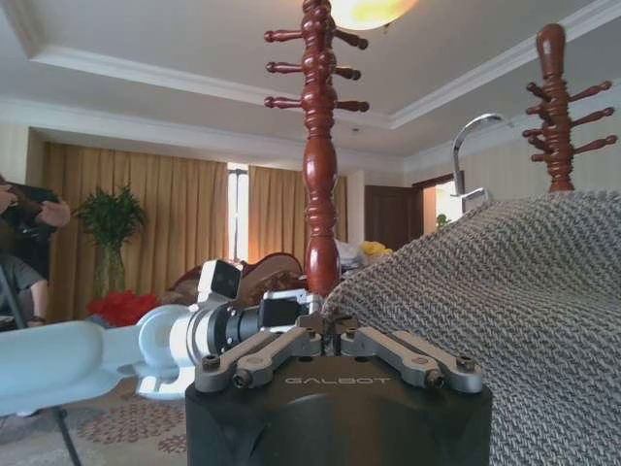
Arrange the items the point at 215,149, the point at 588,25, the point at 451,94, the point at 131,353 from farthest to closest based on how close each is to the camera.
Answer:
the point at 215,149
the point at 451,94
the point at 588,25
the point at 131,353

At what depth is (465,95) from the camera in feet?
11.342

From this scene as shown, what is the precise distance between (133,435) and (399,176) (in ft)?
15.263

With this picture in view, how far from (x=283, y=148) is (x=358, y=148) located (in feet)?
3.347

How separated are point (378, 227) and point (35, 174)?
4.130 meters

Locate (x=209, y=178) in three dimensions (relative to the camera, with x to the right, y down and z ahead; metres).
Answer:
(-1.317, -0.783, 5.156)

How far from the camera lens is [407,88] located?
3.622 meters

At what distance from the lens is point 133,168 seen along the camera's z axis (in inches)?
185.91

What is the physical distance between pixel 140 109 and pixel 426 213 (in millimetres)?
3893

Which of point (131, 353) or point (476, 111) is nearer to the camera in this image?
point (131, 353)

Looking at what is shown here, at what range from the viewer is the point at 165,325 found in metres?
0.427

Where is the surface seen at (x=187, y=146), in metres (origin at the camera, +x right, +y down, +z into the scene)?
(-1.385, -1.050, 4.435)

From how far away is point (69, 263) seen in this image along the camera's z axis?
4.307 metres

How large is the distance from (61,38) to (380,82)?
2638mm

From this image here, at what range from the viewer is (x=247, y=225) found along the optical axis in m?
5.346

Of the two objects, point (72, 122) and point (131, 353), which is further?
point (72, 122)

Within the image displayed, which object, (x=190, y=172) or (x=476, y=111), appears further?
(x=190, y=172)

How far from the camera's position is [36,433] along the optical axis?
6.886ft

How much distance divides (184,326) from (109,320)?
3746mm

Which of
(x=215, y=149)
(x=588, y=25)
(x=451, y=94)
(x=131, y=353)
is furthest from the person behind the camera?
(x=215, y=149)

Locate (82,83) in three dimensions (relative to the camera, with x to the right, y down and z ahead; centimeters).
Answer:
(-198.2, -135.8, 334.1)

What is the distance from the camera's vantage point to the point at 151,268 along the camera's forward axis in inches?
186.13

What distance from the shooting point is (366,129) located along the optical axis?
174.14 inches
